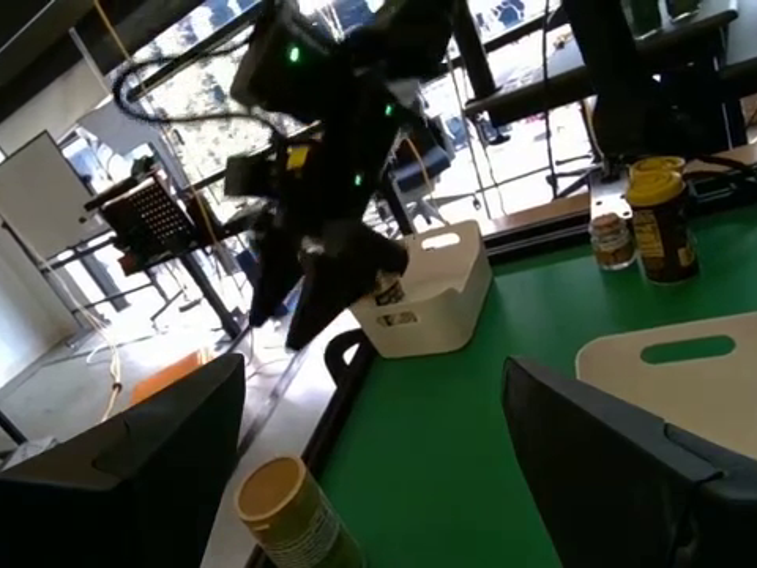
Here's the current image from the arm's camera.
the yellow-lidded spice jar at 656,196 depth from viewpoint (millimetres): 489
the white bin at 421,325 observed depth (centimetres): 59.2
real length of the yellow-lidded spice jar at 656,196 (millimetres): 113
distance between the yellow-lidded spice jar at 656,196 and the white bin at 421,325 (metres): 0.268
